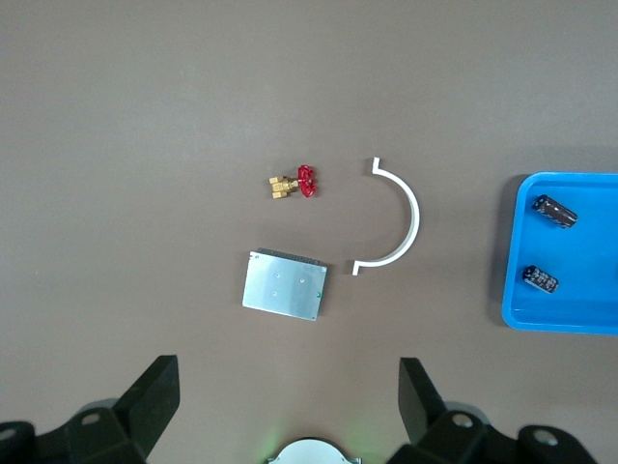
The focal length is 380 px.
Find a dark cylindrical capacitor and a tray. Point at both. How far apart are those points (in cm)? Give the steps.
Dark cylindrical capacitor: at (546, 205), depth ≈ 58.6 cm
Tray: at (577, 255), depth ≈ 62.4 cm
Gap in the image plane ≈ 11.3 cm
Depth gap = 62.4 - 58.6 = 3.8 cm
Distance = sqrt(gap in the image plane^2 + depth gap^2) = sqrt(11.3^2 + 3.8^2) = 11.9 cm
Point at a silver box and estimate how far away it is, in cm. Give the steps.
Pixel: (284, 284)
Opposite edges: (246, 276), (322, 291)
Size in pixels = sqrt((322 - 246)^2 + (291 - 276)^2) = 77 px
True size ≈ 13.0 cm
Depth = focal length * true size / size in pixels = 380 * 13.0 / 77 = 64.2 cm
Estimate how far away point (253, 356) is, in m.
0.700
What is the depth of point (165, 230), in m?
0.663
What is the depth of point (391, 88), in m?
0.593
